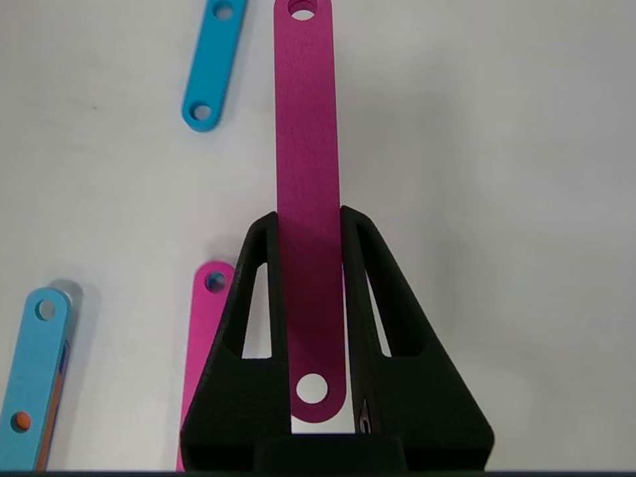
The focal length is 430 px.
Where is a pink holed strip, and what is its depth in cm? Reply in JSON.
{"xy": [214, 273], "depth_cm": 19.0}
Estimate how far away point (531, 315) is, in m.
0.190
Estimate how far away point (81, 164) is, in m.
0.208
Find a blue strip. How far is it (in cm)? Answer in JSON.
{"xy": [209, 80], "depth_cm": 20.0}
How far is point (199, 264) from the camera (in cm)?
20.1
